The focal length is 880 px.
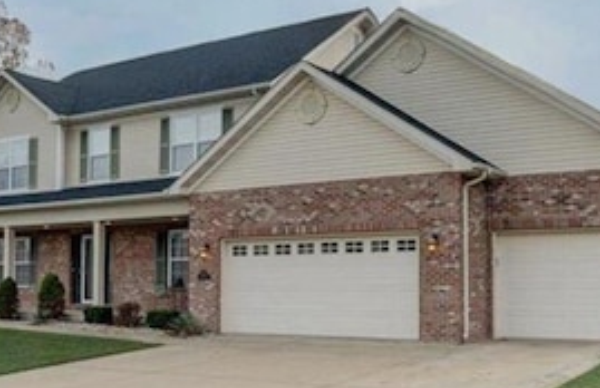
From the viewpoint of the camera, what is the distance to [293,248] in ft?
61.0

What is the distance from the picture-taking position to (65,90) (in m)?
28.3

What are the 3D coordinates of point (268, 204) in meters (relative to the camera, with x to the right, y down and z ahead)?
(-0.65, 0.21, 18.74)

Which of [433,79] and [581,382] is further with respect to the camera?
[433,79]

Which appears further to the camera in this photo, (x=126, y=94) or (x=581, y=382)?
(x=126, y=94)

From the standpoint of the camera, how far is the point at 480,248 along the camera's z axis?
1681 centimetres

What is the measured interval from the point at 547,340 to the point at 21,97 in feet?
59.0

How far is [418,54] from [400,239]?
14.0ft

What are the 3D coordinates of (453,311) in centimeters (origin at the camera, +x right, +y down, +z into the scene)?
(285, 215, 1613)

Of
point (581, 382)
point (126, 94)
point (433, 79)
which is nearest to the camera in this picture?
point (581, 382)

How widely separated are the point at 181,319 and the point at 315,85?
595 centimetres

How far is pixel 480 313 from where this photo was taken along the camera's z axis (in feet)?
54.4

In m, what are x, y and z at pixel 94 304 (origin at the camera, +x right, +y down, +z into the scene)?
(-5.43, 2.92, 23.63)

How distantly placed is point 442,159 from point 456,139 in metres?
1.81

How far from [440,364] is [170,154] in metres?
12.4

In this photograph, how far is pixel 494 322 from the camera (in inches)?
668

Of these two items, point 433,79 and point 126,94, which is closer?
point 433,79

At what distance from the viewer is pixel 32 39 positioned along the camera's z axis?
115ft

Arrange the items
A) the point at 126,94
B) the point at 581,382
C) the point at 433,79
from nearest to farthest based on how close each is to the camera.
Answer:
the point at 581,382
the point at 433,79
the point at 126,94

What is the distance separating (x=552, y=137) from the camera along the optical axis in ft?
54.7

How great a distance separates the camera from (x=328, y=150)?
58.9ft

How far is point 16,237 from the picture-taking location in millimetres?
27271

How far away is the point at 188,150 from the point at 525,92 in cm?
988
